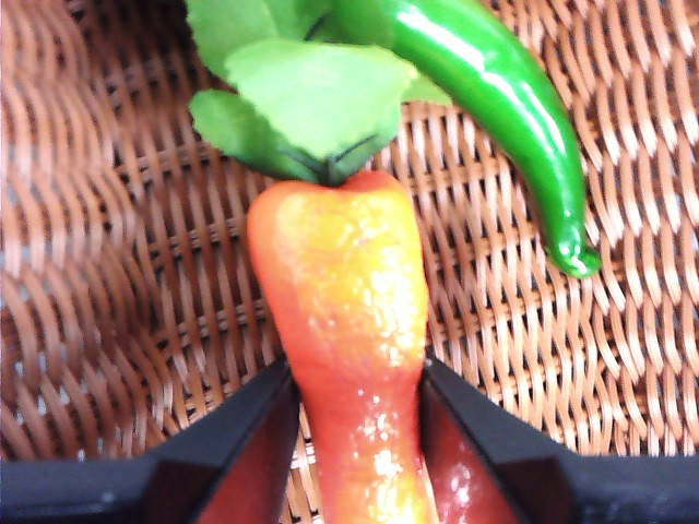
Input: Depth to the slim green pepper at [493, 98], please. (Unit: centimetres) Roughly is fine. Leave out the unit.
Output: 13
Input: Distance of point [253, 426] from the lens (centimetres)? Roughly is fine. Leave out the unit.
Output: 9
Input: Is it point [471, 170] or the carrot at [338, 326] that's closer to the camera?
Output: carrot at [338, 326]
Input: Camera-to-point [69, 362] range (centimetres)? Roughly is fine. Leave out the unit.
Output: 11
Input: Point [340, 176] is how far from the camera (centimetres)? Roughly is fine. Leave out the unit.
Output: 10
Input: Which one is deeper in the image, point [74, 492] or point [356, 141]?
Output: point [356, 141]
